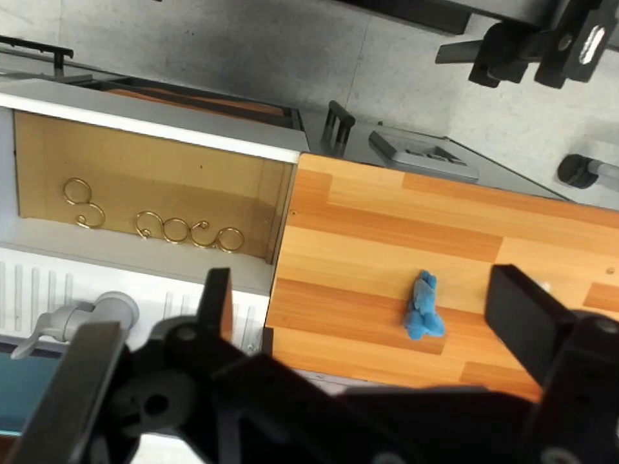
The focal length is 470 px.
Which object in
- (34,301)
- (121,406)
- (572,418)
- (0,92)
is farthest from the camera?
(34,301)

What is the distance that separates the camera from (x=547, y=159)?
108.1 cm

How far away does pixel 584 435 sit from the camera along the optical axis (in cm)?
7.5

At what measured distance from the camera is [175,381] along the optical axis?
108 millimetres

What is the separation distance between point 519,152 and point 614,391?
1085 mm

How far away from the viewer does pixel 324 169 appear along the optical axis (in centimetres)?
47.1

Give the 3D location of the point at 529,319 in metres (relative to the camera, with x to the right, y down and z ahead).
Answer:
(0.063, 0.025, 0.139)

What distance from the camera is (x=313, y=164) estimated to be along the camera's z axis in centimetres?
47.0

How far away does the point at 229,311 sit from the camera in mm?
140

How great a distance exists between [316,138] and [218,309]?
0.476 m

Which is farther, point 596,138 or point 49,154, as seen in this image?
point 596,138

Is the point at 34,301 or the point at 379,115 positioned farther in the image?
the point at 379,115

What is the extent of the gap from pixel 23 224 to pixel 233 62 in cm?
58.7

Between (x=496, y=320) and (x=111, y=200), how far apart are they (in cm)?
52.3

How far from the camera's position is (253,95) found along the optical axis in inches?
40.19

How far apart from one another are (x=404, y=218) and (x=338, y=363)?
7.50 inches

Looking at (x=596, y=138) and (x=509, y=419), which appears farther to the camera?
(x=596, y=138)

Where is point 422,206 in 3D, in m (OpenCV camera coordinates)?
(0.114, -0.026, 0.488)

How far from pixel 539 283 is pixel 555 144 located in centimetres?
66.2

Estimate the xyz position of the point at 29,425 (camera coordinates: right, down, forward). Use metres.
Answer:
(-0.049, 0.034, 0.081)

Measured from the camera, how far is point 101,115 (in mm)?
485

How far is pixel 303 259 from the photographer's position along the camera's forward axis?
50.7 cm

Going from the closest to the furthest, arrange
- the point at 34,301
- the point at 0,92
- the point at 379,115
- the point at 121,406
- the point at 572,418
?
the point at 572,418 < the point at 121,406 < the point at 0,92 < the point at 34,301 < the point at 379,115
